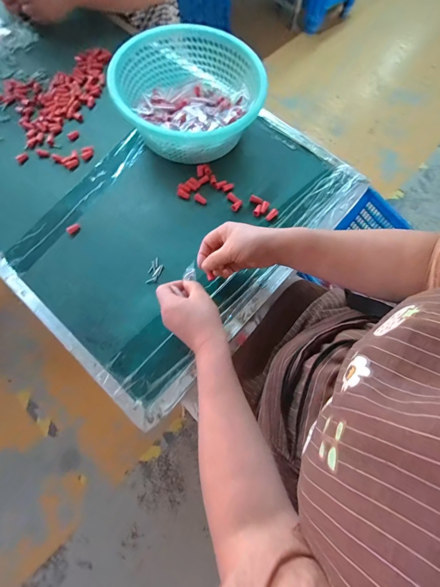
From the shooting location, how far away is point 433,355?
0.197 metres

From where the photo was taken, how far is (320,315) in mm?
502

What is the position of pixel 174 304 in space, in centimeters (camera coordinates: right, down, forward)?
(-6.3, 1.5, 39.1)

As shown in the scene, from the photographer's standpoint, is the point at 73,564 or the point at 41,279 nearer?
the point at 41,279

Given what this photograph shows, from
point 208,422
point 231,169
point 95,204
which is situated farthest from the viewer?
point 231,169

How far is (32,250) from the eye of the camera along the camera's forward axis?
52.0 centimetres

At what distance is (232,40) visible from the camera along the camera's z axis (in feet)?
1.790

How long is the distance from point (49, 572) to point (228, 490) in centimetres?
116.9

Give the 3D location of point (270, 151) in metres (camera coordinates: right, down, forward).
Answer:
(0.104, -0.293, 0.594)

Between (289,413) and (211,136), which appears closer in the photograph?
(289,413)

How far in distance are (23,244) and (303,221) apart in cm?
51.7

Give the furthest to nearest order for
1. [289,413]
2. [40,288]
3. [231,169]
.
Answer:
[231,169]
[40,288]
[289,413]

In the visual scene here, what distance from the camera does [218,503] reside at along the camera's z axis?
10.68 inches

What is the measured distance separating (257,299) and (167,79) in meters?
0.506

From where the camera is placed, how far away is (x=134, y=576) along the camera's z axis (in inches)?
36.94

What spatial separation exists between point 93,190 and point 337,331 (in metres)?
0.508

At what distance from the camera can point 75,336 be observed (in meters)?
0.469

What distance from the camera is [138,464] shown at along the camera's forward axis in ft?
3.557

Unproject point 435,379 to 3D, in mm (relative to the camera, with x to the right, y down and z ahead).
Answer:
(143, 57, 191)

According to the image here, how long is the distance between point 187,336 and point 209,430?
0.125 metres

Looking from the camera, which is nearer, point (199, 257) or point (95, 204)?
point (199, 257)

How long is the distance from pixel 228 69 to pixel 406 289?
0.549 m

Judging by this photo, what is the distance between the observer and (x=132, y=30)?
74.6 centimetres
